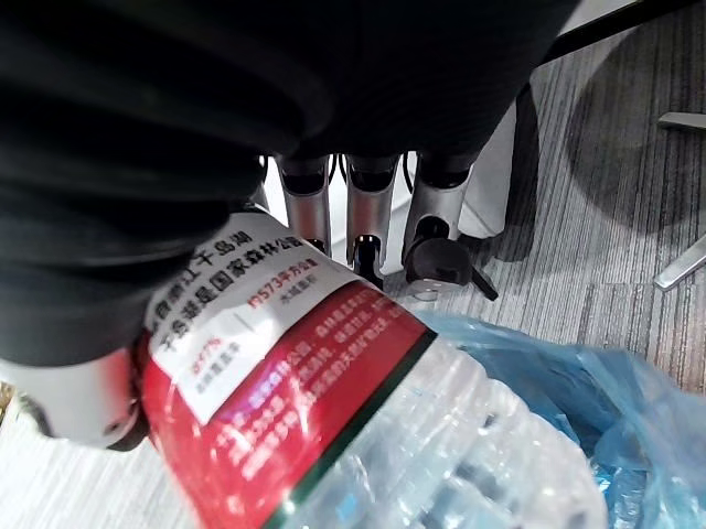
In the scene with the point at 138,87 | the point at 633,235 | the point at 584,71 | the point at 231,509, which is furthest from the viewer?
the point at 584,71

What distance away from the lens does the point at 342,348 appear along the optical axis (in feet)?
0.215

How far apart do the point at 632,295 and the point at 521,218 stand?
0.756 ft

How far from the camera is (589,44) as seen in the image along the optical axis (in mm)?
706

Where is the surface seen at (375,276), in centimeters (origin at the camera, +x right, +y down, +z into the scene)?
(1.3, -0.1, 13.7)

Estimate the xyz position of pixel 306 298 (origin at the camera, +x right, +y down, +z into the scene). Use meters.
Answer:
(-0.008, 0.004, 0.068)

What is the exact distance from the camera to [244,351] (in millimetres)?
65

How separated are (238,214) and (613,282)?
0.600m

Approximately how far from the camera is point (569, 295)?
52.9 cm

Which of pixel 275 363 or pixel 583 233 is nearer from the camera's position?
pixel 275 363

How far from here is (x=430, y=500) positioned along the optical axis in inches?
2.41

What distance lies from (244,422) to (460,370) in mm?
44

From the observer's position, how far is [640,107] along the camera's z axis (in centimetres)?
58.1

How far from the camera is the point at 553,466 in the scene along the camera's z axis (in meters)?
0.068

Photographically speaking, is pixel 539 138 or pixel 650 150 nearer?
pixel 650 150

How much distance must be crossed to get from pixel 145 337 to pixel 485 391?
0.072m

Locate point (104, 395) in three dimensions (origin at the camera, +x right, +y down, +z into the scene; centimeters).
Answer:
(-4.8, 2.4, 6.7)

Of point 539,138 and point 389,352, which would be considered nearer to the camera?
point 389,352

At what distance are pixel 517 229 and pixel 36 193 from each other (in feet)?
2.323

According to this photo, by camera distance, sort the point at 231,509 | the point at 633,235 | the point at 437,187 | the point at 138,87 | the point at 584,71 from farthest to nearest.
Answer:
the point at 584,71, the point at 633,235, the point at 437,187, the point at 231,509, the point at 138,87

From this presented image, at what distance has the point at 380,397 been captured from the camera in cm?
6.2

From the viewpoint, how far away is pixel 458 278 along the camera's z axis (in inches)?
4.24

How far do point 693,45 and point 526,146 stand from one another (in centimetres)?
29.7
